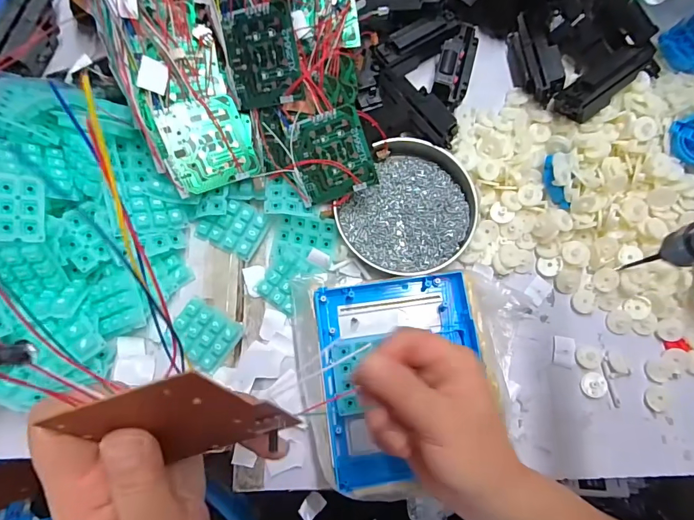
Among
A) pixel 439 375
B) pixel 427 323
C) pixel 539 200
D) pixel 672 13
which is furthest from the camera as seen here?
pixel 672 13

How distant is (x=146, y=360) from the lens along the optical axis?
36.4 cm

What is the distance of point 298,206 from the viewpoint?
387mm

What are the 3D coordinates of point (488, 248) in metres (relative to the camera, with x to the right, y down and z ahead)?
(0.142, -0.011, 0.393)

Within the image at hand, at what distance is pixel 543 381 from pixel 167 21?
1.507ft

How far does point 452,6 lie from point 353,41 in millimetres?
156

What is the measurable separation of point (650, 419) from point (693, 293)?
127 millimetres

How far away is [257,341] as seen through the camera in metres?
0.380

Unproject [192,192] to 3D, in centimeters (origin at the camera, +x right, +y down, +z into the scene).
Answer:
(-13.3, -5.8, 36.7)

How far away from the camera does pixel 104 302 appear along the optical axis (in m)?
0.356

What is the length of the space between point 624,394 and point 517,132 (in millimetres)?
283

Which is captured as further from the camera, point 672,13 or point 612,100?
point 672,13

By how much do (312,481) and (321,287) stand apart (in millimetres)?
173

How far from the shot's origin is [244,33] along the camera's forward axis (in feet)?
1.149

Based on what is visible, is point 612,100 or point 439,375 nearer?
point 439,375

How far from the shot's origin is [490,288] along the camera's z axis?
371 mm

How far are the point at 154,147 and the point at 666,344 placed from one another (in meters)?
0.511

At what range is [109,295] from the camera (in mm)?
355

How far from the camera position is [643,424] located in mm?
357

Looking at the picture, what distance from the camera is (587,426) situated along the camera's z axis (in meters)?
0.357

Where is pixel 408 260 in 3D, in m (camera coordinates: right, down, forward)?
(0.061, 0.000, 0.394)

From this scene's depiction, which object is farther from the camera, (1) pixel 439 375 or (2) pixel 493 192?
(2) pixel 493 192

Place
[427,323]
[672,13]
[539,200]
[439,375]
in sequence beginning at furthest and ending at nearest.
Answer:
[672,13] > [539,200] > [427,323] > [439,375]
